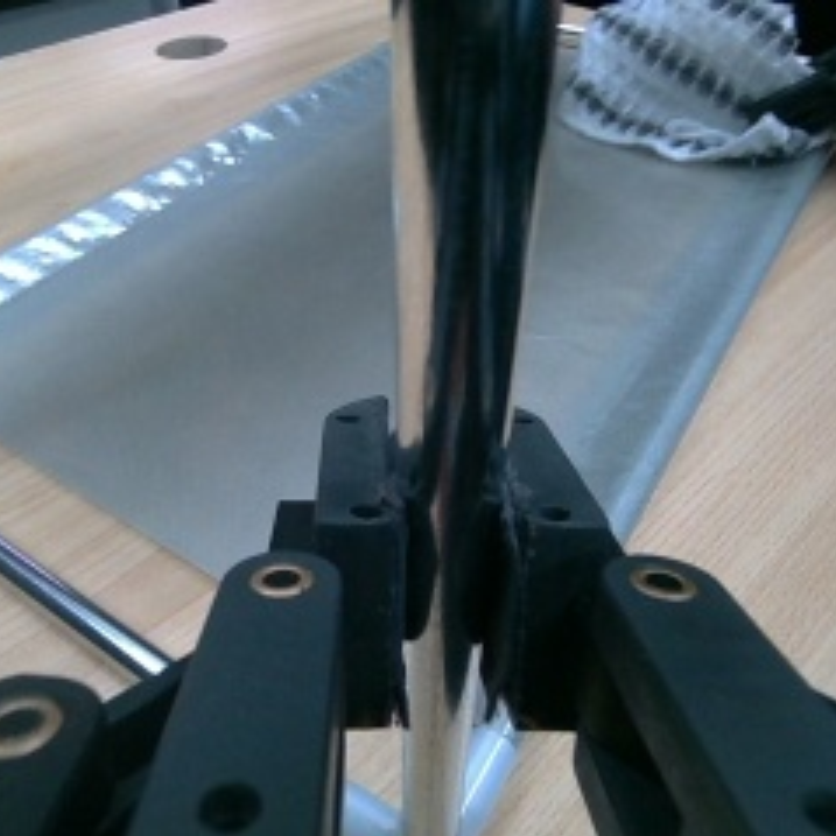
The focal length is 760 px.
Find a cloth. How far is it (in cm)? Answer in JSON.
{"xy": [680, 57], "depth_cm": 37.2}
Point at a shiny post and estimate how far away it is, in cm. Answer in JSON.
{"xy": [473, 43], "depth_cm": 6.0}
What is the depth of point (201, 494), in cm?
22.7
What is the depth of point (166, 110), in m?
0.451
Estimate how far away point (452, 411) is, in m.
0.076
